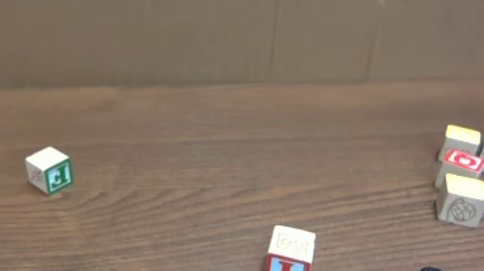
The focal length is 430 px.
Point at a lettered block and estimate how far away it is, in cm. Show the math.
Position in the image: (462, 197)
Opposite edges: (456, 223), (468, 177)
Size in the image = √((468 - 456)² + (223 - 177)²) = 48 px
Real size ≈ 4.2 cm
Depth = focal length × real size / size in the image = 430 × 4.2 / 48 = 37.6 cm
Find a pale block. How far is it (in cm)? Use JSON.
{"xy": [462, 138], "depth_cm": 42.3}
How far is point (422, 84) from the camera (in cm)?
62.2
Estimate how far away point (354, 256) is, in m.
0.330
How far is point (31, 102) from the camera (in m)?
0.575
